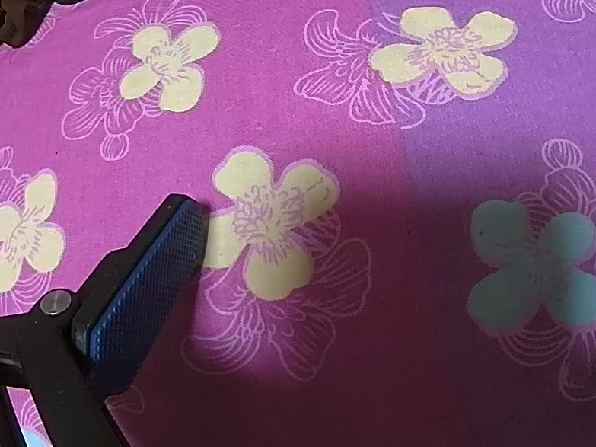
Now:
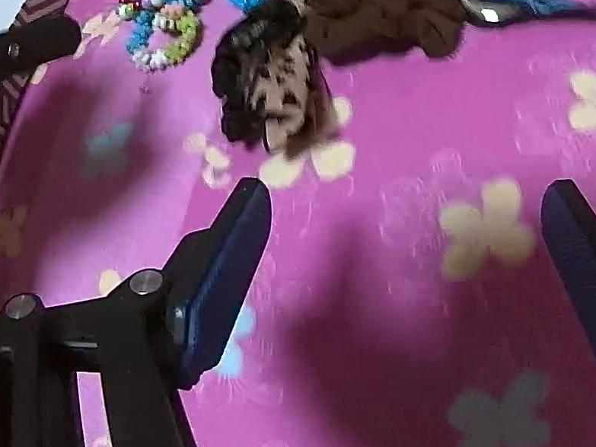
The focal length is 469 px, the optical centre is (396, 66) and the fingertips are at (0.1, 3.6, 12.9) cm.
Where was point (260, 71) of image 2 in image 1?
out of view
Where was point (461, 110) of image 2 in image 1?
[25, 100]
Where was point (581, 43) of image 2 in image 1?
out of view
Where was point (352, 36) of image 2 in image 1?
out of view
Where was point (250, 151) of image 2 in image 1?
out of view
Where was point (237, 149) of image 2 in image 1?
out of view
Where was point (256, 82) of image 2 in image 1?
out of view
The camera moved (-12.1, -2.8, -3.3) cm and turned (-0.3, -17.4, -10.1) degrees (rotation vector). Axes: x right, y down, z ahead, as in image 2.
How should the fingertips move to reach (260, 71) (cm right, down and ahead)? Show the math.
Match in image 1: out of view, so can't triangulate
Depth by eye ≈ 18.3 cm
Right of the camera ≈ -5.5 cm
Down from the camera ≈ 0.2 cm
Offset = (right, down, depth) − fingertips = (-5.5, 0.2, 18.3) − (0.1, 3.6, 12.9) = (-5.6, -3.4, 5.4) cm
Between the fingers? no
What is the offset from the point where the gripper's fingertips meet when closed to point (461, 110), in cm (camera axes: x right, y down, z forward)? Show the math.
Match in image 1: (25, 100)
Lens distortion: too large to triangulate
Depth by eye ≈ 20.2 cm
Right of the camera = (x − centre x) × depth / focal length = (461 − 396) × 20.2 / 469 = 2.8 cm
Down from the camera = (y − centre y) × depth / focal length = (110 − 66) × 20.2 / 469 = 1.9 cm
Offset = (right, down, depth) − fingertips = (2.8, 1.9, 20.2) − (0.1, 3.6, 12.9) = (2.7, -1.7, 7.3) cm
Between the fingers? no
